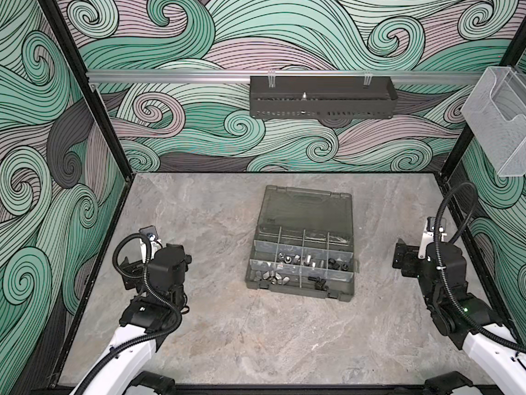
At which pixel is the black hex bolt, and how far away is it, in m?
(320, 285), 0.934 m
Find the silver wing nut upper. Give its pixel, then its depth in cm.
(275, 278), 95.5 cm
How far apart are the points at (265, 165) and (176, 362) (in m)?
0.716
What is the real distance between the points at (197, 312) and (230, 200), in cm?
39.6
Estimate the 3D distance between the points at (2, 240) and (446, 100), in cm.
123.2
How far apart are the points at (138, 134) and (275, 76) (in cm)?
53.3
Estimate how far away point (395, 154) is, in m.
1.225
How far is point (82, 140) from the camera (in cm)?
99.4
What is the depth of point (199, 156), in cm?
124.0
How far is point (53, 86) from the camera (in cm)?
86.3
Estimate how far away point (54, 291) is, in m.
0.870
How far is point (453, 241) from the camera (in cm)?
68.7
